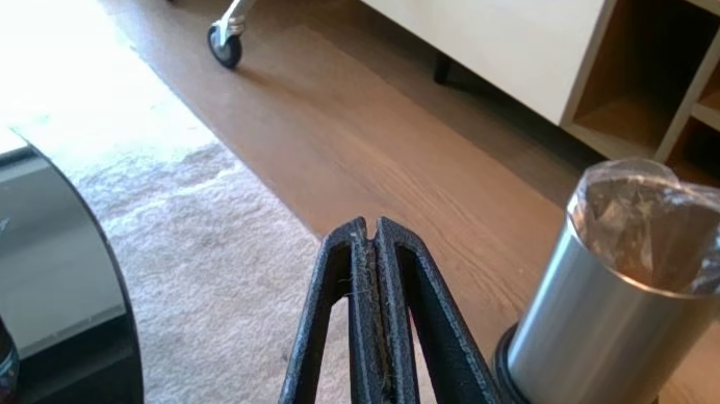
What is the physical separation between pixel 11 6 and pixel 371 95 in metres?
0.95

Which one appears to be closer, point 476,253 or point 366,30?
point 476,253

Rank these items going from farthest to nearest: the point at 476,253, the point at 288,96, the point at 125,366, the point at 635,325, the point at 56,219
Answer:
the point at 288,96
the point at 476,253
the point at 635,325
the point at 56,219
the point at 125,366

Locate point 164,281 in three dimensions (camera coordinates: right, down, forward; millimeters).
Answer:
(-306, 127, 1044)

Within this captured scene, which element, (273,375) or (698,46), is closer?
(273,375)

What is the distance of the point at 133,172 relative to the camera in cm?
124.3

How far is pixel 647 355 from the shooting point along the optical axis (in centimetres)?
77.1

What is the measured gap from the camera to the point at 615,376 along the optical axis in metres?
0.81

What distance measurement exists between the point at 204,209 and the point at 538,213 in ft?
1.97

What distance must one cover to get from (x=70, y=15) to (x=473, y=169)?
42.59 inches

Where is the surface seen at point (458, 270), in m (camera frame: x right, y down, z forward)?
(0.161, 0.117, 1.135)

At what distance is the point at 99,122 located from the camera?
4.442ft

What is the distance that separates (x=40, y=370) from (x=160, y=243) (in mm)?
718

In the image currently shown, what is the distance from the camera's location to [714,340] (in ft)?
3.48

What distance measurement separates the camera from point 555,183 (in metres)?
1.33

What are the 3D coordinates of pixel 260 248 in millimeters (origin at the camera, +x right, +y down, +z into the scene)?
(-166, 80, 1120)

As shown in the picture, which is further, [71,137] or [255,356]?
[71,137]

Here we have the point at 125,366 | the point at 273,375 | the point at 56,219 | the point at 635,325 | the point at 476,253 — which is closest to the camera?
the point at 125,366

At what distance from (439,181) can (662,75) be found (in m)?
0.46

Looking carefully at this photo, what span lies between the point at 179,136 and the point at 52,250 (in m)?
0.89

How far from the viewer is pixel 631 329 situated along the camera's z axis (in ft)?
2.45

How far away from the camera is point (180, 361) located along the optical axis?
932mm

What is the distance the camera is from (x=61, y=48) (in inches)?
61.85
